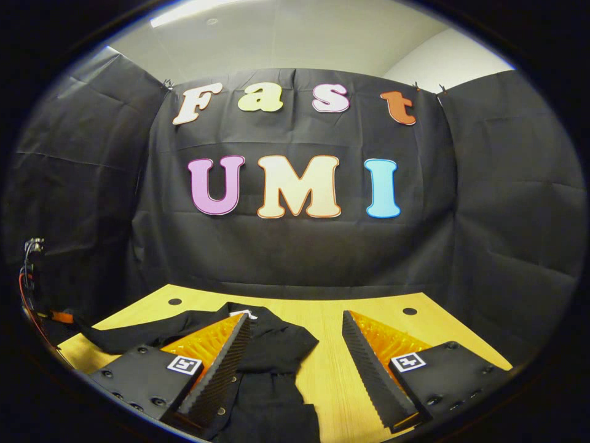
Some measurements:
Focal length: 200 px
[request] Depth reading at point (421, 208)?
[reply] around 33.5 inches
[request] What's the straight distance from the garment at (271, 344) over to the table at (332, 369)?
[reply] around 6.3 inches
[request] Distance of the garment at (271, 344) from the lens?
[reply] around 15.3 inches
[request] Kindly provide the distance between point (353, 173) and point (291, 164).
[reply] around 11.0 inches
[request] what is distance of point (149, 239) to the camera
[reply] around 34.2 inches
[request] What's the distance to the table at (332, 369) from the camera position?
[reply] around 12.2 inches
